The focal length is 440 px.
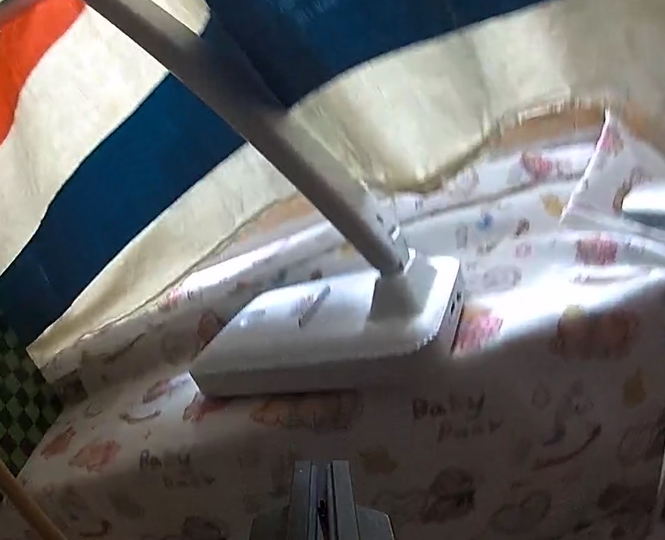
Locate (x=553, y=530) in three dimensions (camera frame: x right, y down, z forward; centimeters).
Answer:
(13.2, 14.4, 20.0)

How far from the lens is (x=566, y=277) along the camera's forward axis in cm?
19.1

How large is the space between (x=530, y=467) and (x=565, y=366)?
0.186 feet

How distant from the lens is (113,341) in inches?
11.36

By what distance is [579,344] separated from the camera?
166mm

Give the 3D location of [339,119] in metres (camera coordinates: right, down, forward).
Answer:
(0.003, -0.053, 0.147)

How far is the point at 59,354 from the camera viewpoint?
0.29 m

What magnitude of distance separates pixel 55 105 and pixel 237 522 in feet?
0.91

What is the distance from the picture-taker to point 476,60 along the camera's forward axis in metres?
0.15

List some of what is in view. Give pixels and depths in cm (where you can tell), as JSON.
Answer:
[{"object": "white desk lamp", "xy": [335, 334], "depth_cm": 17.8}, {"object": "chopstick", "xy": [31, 508]}]

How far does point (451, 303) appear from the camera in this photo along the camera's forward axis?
17.9 centimetres

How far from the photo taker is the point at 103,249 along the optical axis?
0.27 metres

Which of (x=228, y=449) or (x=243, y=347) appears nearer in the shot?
(x=228, y=449)

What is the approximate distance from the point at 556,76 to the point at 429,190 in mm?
103

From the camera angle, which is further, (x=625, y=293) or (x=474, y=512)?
(x=474, y=512)

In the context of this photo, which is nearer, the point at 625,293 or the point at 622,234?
the point at 625,293

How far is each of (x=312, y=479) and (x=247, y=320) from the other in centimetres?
14.0

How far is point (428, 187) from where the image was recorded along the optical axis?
0.14 meters
